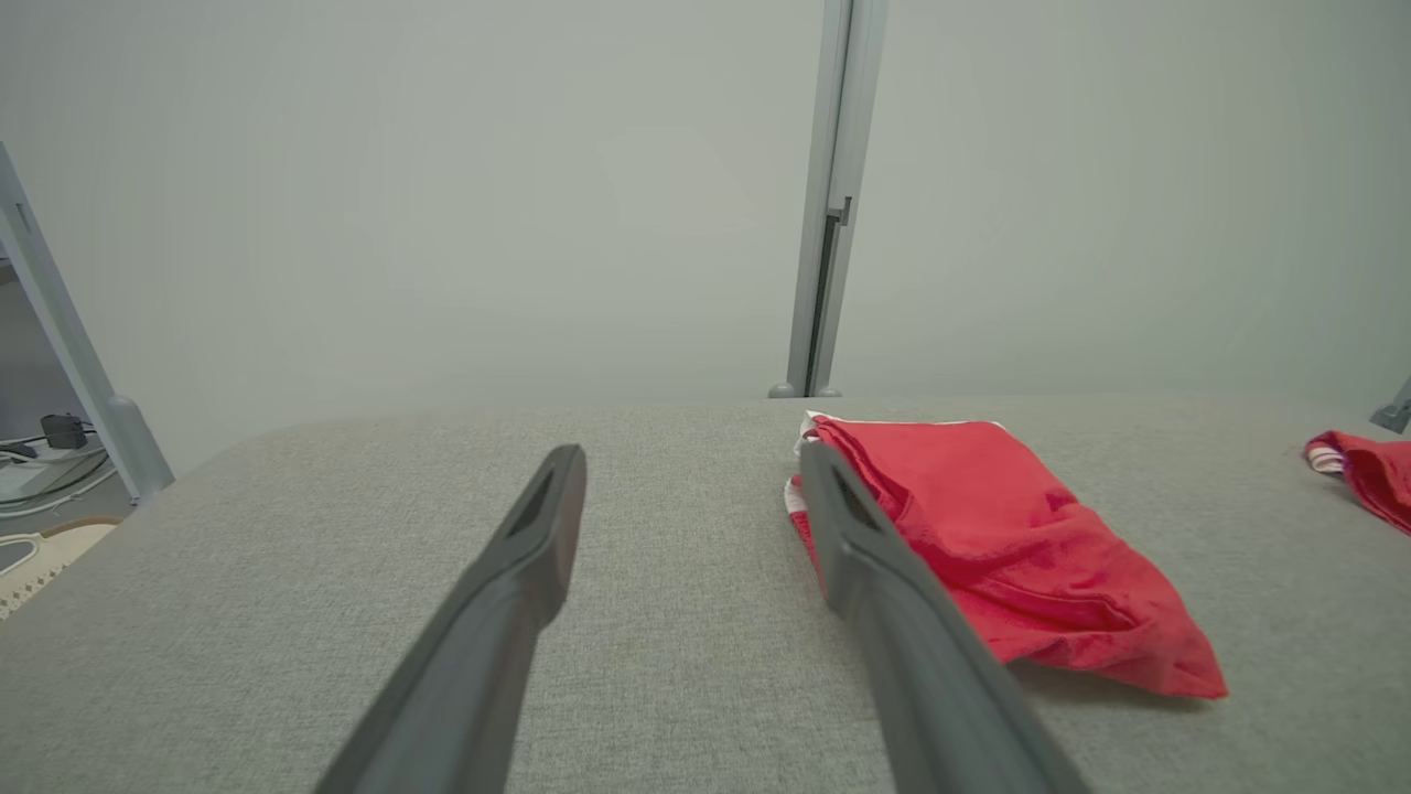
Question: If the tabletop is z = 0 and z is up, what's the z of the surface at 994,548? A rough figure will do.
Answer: ~5 centimetres

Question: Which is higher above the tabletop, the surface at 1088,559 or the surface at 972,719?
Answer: the surface at 972,719

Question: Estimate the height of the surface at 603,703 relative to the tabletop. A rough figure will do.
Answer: ~0 centimetres

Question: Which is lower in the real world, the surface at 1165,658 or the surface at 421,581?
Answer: the surface at 421,581

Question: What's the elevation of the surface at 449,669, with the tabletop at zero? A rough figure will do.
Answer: ~15 centimetres

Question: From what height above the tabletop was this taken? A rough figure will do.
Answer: ~20 centimetres

